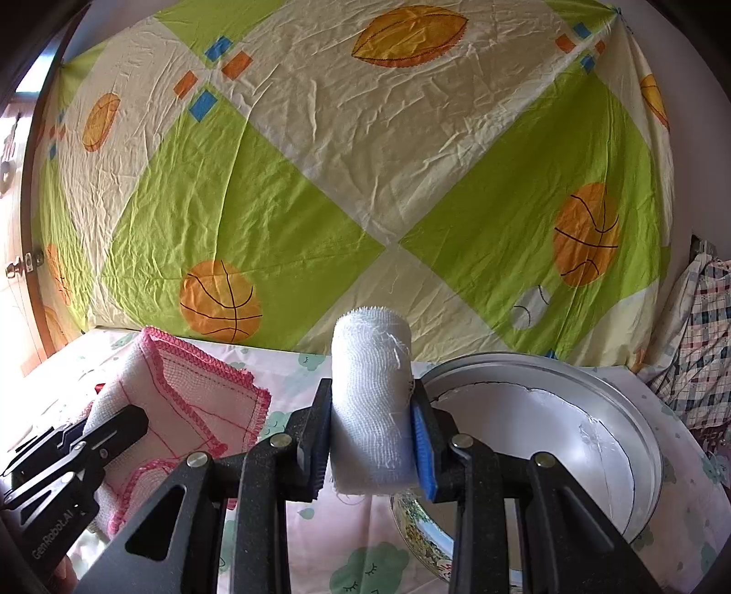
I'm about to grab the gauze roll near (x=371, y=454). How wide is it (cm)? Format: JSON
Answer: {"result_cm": 2.8}
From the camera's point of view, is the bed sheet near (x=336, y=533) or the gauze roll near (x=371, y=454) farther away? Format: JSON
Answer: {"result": "bed sheet"}
